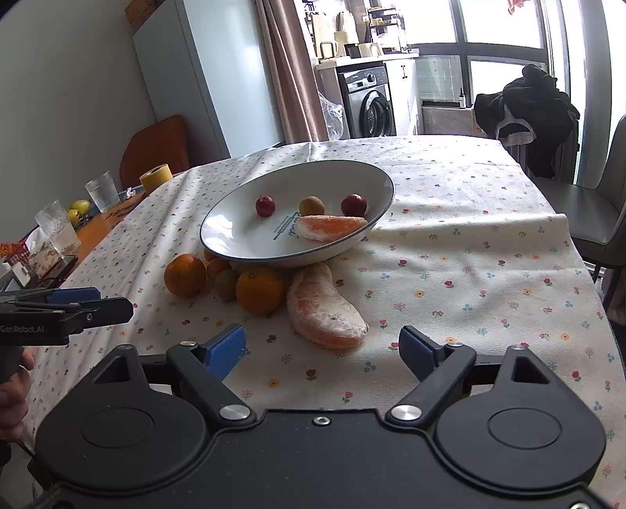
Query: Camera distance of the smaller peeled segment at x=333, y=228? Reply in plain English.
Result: Looks like 263 mm.
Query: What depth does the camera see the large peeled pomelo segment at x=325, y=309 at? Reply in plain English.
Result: It's about 198 mm away.
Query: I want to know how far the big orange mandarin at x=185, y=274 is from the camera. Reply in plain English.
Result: Roughly 249 mm from the viewpoint.
